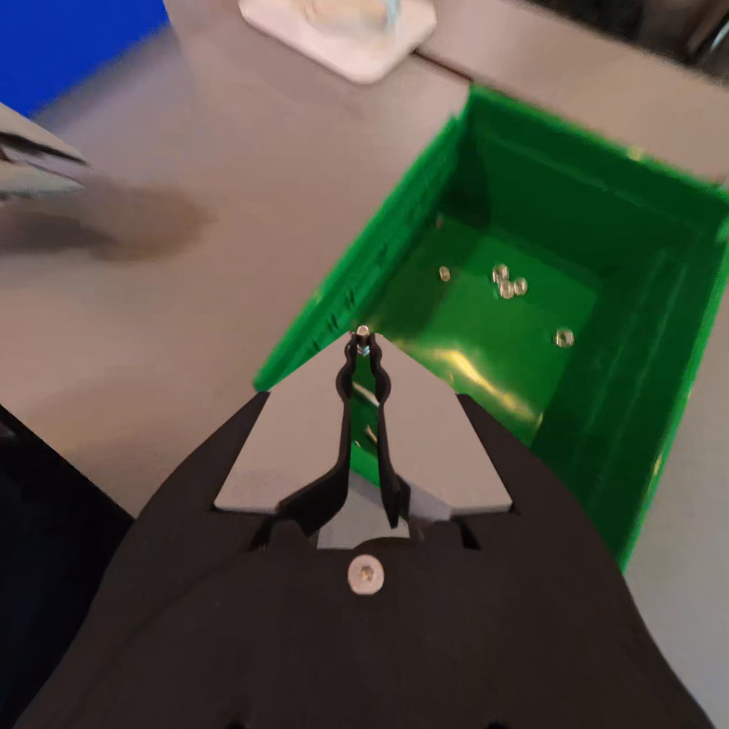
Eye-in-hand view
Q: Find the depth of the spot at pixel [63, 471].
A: 0.374 m
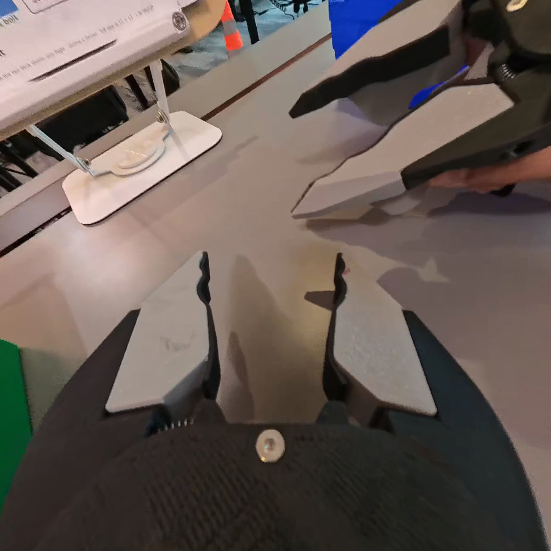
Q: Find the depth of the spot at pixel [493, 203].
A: 0.196 m
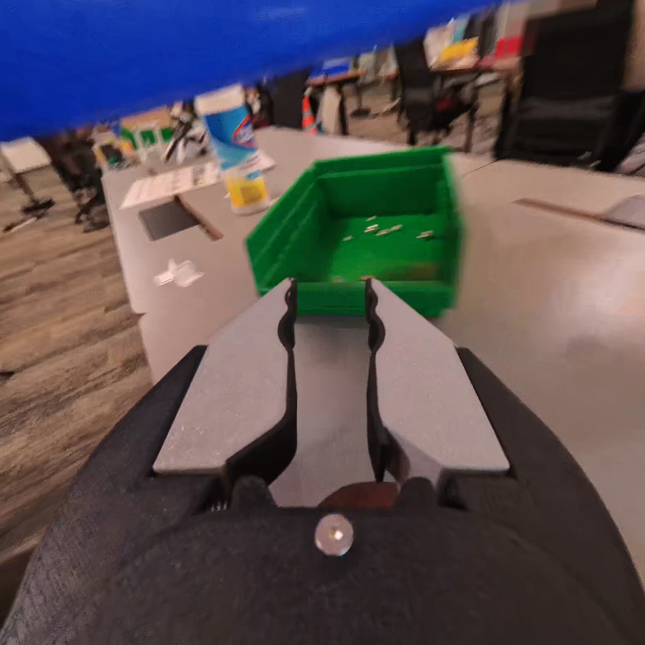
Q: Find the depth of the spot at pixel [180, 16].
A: 0.102 m
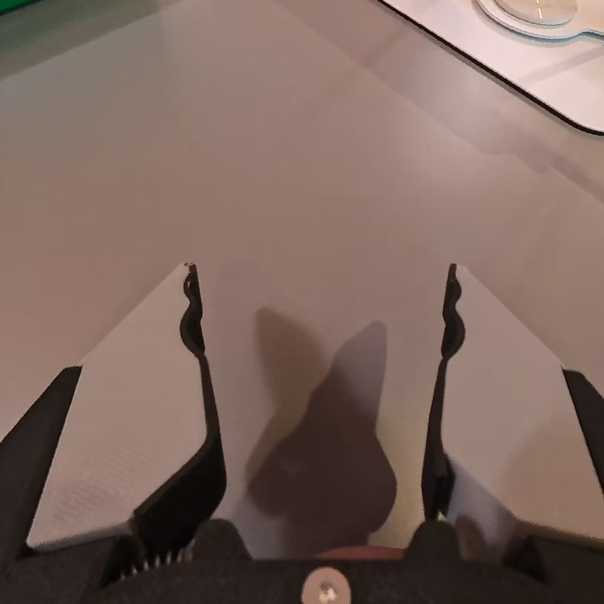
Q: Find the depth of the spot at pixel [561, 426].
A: 0.073 m
